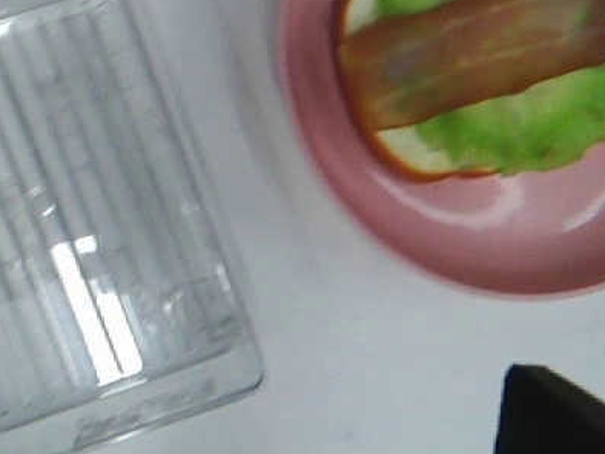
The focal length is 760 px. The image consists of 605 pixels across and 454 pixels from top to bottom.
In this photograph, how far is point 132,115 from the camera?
0.33 meters

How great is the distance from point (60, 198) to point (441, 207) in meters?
0.17

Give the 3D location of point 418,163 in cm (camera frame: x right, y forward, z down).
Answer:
(4.8, 32.5, -2.7)

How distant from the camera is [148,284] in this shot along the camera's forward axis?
332mm

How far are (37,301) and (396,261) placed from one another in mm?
163

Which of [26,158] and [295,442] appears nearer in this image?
[26,158]

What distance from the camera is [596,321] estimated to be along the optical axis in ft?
1.21

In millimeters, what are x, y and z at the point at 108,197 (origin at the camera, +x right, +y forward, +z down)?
(-85, 327, -13)

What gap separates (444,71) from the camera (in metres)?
0.32

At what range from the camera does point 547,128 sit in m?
0.33

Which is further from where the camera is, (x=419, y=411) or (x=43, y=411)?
(x=419, y=411)

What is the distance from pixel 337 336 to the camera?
0.35 meters

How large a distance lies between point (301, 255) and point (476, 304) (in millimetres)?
84

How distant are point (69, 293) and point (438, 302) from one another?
0.549 feet

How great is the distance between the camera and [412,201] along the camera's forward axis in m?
0.35

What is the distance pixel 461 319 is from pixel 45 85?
0.21 meters

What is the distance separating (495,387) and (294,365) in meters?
0.09

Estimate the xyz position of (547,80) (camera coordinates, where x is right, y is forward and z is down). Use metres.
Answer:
(0.101, 0.328, -0.061)

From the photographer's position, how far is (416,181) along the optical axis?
34.0 centimetres

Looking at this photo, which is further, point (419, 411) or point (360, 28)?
point (419, 411)

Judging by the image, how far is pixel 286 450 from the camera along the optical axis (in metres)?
0.35
